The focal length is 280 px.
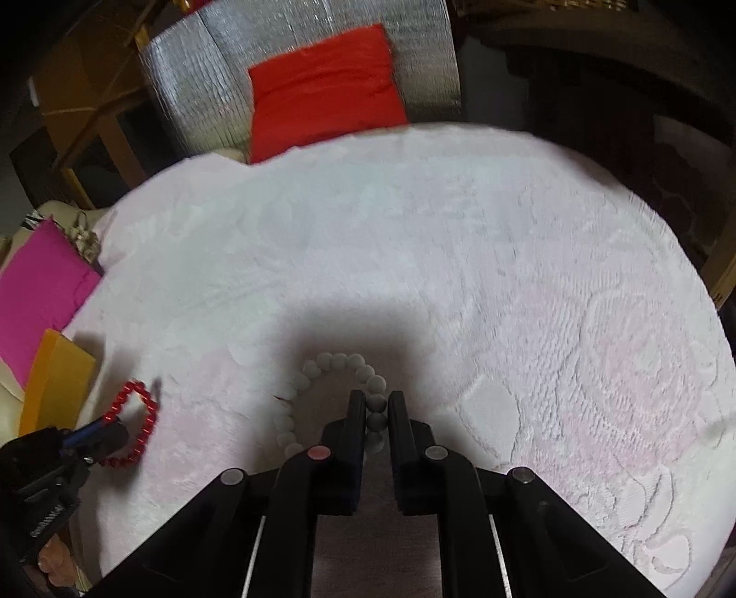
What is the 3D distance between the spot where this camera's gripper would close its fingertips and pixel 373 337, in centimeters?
4.8

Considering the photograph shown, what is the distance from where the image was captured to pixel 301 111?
0.534m

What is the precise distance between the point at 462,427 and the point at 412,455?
0.196 ft

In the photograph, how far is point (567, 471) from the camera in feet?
0.327

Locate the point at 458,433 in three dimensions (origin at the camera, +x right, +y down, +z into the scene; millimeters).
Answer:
(42, 53, 127)

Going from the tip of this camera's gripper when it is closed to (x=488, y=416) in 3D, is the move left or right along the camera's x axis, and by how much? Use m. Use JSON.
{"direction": "right", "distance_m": 0.057}

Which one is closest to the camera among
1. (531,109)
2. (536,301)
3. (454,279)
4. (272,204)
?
(536,301)

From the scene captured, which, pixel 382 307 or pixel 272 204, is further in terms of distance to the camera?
pixel 272 204

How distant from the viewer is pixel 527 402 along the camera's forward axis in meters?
0.127

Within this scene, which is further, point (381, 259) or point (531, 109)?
point (531, 109)

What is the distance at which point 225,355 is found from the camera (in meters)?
0.178

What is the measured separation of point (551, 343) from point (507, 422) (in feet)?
0.181

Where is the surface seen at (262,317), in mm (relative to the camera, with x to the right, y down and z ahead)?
(-78, -5, 190)

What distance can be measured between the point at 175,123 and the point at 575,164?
1174mm

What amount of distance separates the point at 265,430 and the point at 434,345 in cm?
10.8

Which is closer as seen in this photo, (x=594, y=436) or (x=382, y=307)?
(x=594, y=436)

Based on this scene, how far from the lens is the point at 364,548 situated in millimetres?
100

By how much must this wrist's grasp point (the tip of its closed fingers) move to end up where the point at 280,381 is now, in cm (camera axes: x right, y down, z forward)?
(-5.6, -0.3, 3.1)

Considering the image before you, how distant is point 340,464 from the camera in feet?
0.251

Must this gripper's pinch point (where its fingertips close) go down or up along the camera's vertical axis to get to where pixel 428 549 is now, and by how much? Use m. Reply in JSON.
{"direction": "down", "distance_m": 0.063}

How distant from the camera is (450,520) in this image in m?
0.051

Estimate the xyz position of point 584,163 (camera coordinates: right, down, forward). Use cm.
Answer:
(29.6, -22.3, 26.3)

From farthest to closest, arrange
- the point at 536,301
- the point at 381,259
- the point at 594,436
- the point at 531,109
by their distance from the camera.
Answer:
the point at 531,109
the point at 381,259
the point at 536,301
the point at 594,436

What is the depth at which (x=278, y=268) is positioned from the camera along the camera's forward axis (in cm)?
22.0

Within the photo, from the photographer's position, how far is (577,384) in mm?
123

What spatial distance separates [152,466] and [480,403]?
221mm

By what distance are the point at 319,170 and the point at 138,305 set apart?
295 millimetres
